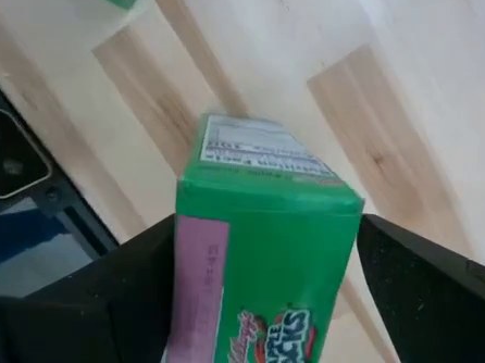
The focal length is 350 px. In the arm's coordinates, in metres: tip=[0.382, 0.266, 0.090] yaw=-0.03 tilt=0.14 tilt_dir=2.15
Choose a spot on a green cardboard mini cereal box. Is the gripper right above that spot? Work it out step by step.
Green cardboard mini cereal box: at (264, 254)
Going straight down, the gripper lands at: (275, 229)
Offset right in the image ≈ -0.003 m
Offset up in the image ≈ 0.008 m, ignoring height (the point only appears below the landing spot because of the viewpoint)
Image right, in the arm's axes = (cos(yaw), sin(yaw)) = (cos(-0.03), sin(-0.03)) = (1.000, -0.030)
Image up, in the arm's axes = (-sin(yaw), cos(yaw)) = (0.030, 1.000)
Move = offset right × image right + offset up × image up = -0.003 × (1.000, -0.030) + 0.008 × (0.030, 1.000) = (-0.003, 0.008) m
New position = tip + move = (0.382, 0.266) + (-0.003, 0.008) = (0.379, 0.274) m
Distance to move = √((-0.003)² + 0.008²) = 0.009 m
Lined up (within 0.02 m)? 0.009 < 0.02, so yes
